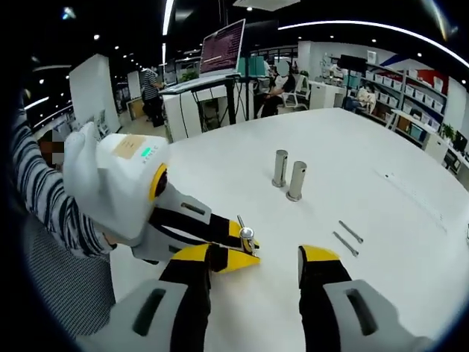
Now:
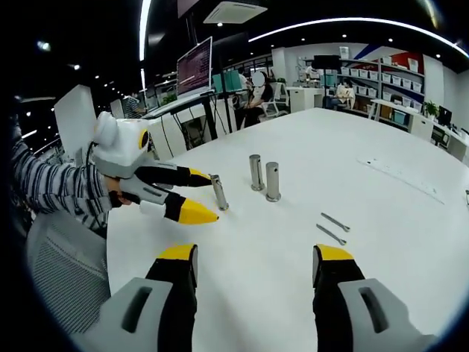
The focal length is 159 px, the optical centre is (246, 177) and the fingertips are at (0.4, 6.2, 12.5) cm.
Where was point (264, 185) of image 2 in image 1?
[285, 182]
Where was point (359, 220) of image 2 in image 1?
[371, 233]
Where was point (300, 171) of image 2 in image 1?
[321, 173]
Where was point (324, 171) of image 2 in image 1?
[344, 177]
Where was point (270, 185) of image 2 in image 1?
[293, 184]
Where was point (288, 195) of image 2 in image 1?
[309, 196]
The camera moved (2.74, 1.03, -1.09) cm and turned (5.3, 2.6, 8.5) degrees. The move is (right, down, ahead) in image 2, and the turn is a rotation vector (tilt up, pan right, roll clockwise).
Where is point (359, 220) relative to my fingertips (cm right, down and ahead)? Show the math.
In image 1: (371, 233)
Lens distortion: too large to triangulate
Depth by eye ≈ 19.3 cm
Right of the camera ≈ 17.5 cm
Down from the camera ≈ 6.7 cm
From the fingertips = (right, down, depth) - fingertips = (17.5, 6.7, 19.3) - (0.4, 6.2, 12.5) = (17.1, 0.5, 6.8) cm
Between the fingers? no
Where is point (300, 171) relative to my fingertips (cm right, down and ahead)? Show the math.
In image 1: (321, 173)
Lens distortion: too large to triangulate
Depth by eye ≈ 32.5 cm
Right of the camera ≈ 11.5 cm
Down from the camera ≈ -1.2 cm
From the fingertips = (right, down, depth) - fingertips = (11.5, -1.2, 32.5) - (0.4, 6.2, 12.5) = (11.1, -7.4, 20.0) cm
Between the fingers? no
